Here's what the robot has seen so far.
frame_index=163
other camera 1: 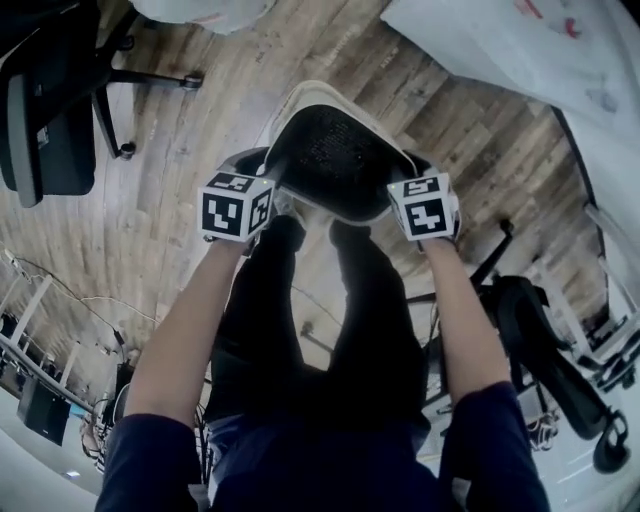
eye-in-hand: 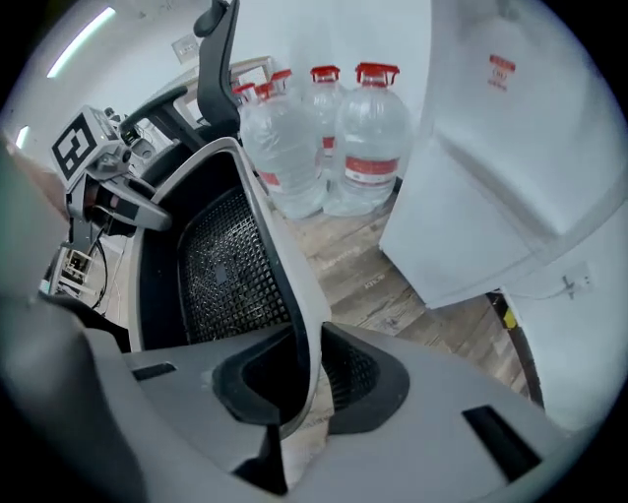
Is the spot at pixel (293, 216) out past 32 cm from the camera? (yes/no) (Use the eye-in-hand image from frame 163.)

yes

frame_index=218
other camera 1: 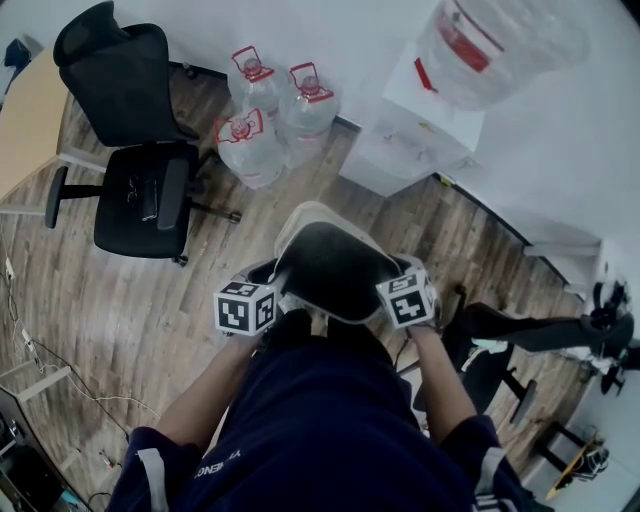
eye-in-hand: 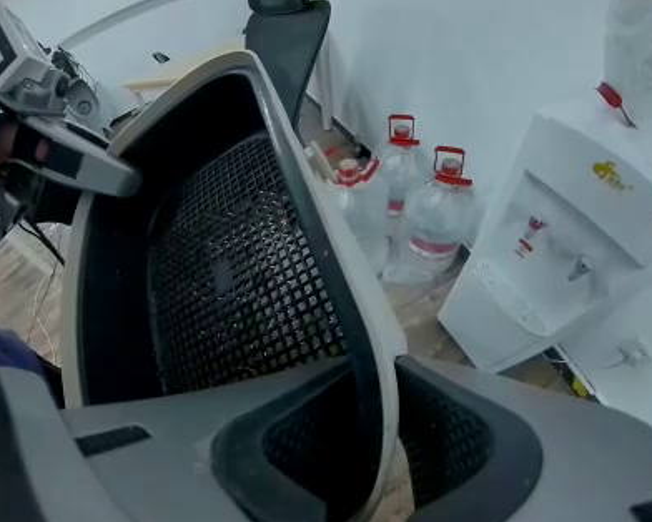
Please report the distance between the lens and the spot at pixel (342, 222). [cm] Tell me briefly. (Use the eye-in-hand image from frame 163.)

62.8 cm or so.

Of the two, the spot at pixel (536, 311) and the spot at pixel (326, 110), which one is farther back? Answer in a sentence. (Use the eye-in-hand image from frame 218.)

It would be the spot at pixel (326, 110).

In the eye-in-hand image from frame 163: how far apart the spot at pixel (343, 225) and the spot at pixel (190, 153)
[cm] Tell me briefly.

Roughly 66.0 cm.

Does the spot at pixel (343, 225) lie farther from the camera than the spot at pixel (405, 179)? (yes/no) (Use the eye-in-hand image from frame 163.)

yes

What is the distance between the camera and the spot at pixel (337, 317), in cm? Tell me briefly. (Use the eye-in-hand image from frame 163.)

Roughly 47.5 cm from the viewpoint.

